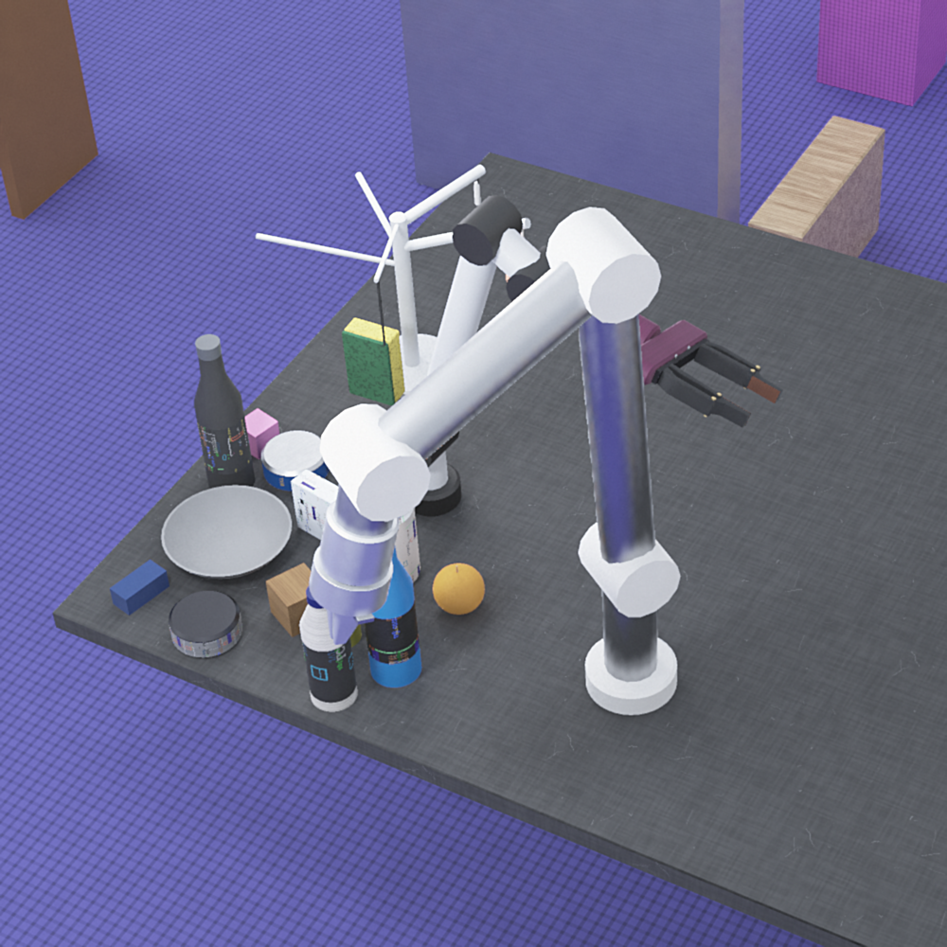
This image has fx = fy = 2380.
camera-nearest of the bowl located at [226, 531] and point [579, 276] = point [579, 276]
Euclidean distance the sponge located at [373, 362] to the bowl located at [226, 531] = 1 ft
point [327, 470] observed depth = 10 ft
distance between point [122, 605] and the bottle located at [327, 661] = 1 ft
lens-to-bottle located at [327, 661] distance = 9 ft
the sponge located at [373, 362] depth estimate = 10 ft
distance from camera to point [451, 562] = 10 ft
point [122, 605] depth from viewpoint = 9 ft
